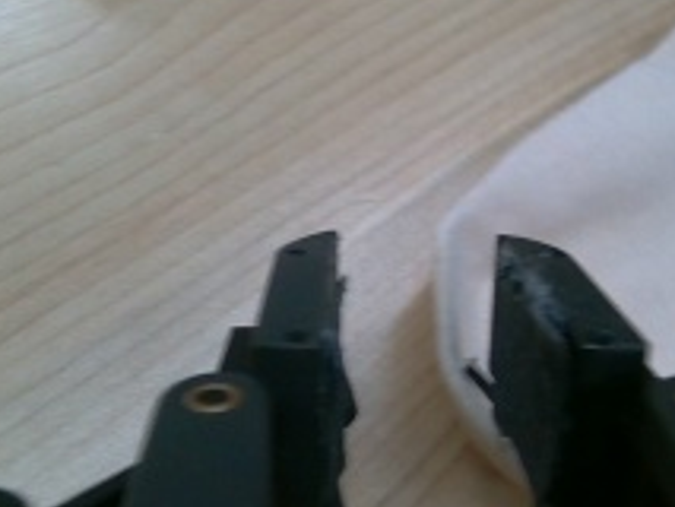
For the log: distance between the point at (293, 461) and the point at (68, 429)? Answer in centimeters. About 5.3 cm
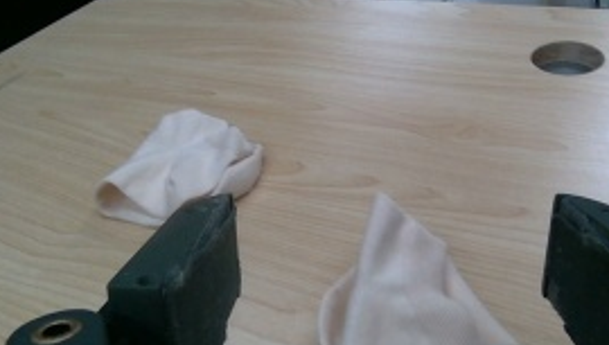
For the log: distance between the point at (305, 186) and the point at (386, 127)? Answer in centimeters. About 7.1 cm
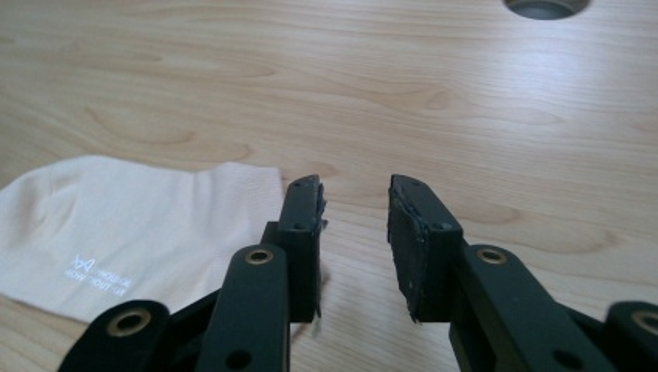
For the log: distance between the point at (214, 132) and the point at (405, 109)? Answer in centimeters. About 11.0 cm
